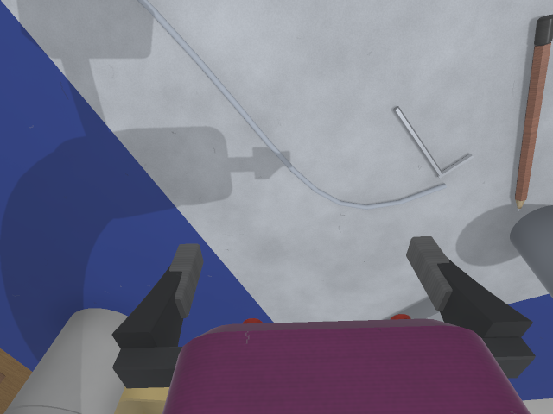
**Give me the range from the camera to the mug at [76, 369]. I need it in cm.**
26.7

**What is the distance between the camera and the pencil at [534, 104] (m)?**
0.184

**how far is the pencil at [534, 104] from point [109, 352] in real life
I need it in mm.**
419

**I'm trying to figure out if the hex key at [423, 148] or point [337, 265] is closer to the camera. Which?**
hex key at [423, 148]

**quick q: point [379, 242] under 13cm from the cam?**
no

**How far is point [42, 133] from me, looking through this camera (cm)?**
20.6

